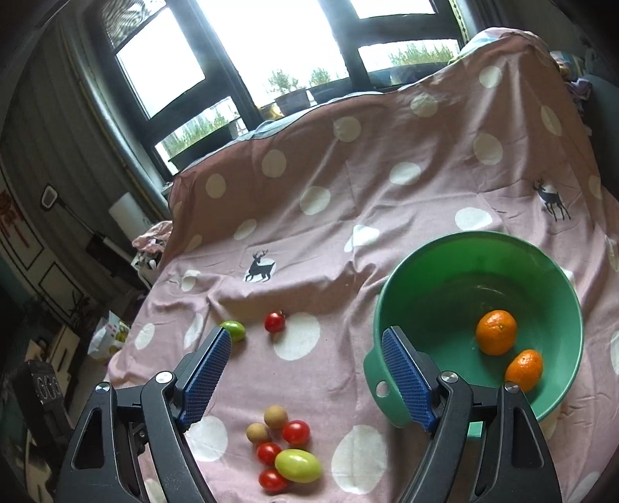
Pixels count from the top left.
For the green fruit seen at (298,465) and the spot at pixel (276,438), whose distance to the camera is larger? Return JSON.
Answer:
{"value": "spot at pixel (276,438)"}
Depth order question: does the pink spotted cloth seen at (348,217) come after the spot at pixel (178,355) going away from the camera? Return JSON.
Answer:
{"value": true}
Less than 30 cm between the lens and the spot at pixel (358,204)? Return JSON.
Answer:
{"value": false}
Where along the depth axis is the spot at pixel (329,421), counting from the camera? In centimetres, please. Return JSON.
Answer:
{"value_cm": 20.9}
Does the gap between the lens and the spot at pixel (208,115) exceed 71 cm? Return JSON.
Answer:
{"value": true}
